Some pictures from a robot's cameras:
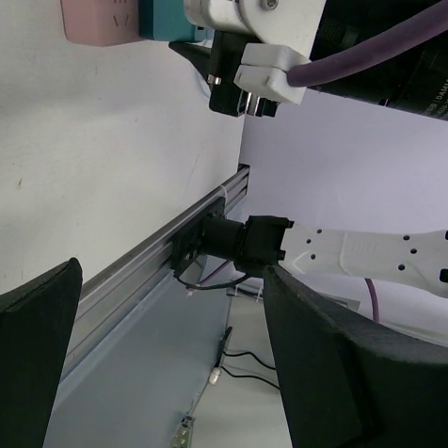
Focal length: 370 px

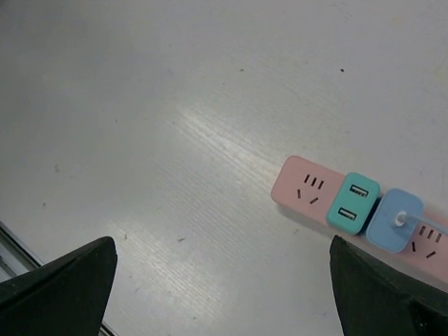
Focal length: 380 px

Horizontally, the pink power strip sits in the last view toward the right.
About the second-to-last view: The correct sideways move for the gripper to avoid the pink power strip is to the right.
